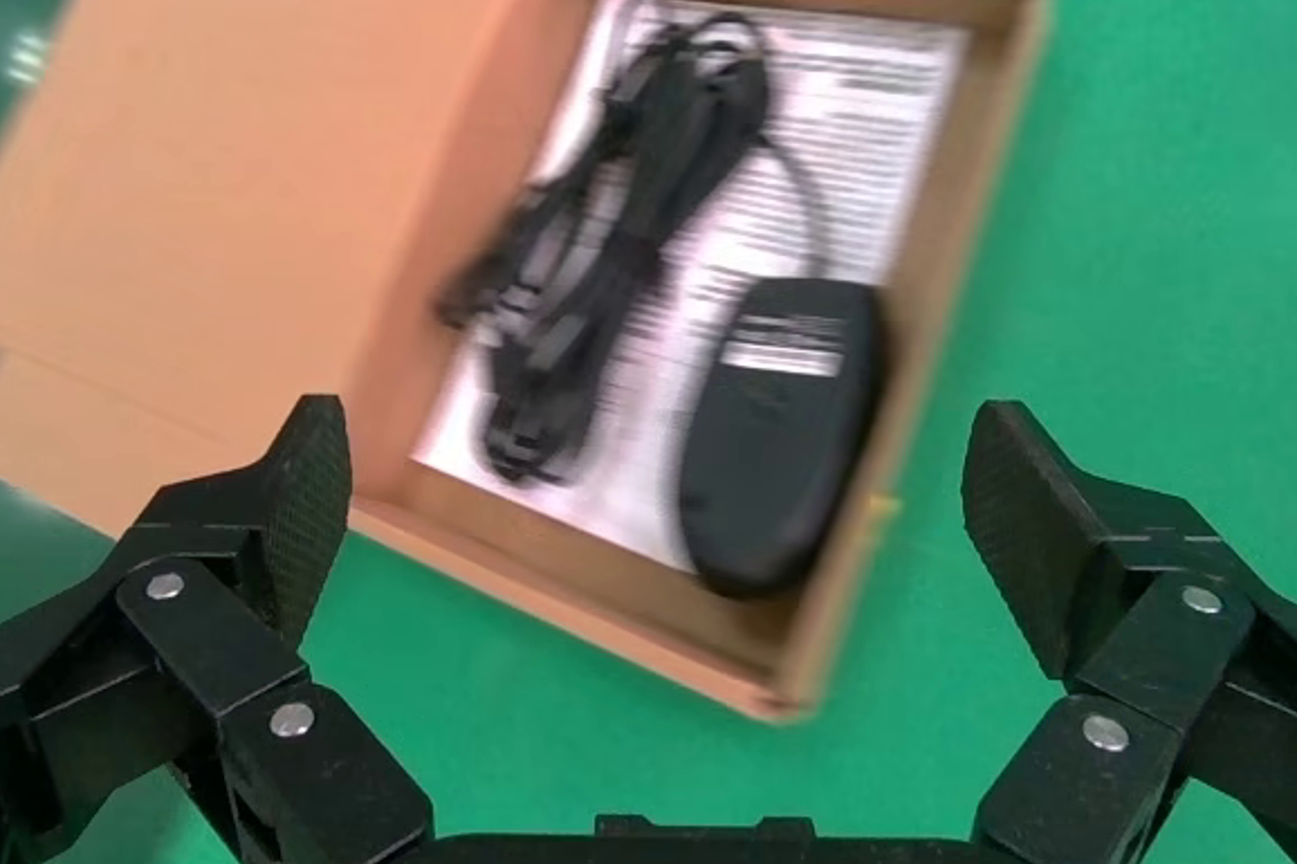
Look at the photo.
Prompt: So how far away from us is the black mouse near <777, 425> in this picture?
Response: approximately 291 millimetres

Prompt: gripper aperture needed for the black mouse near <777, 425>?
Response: approximately 52 millimetres

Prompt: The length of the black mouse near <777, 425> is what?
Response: approximately 99 millimetres

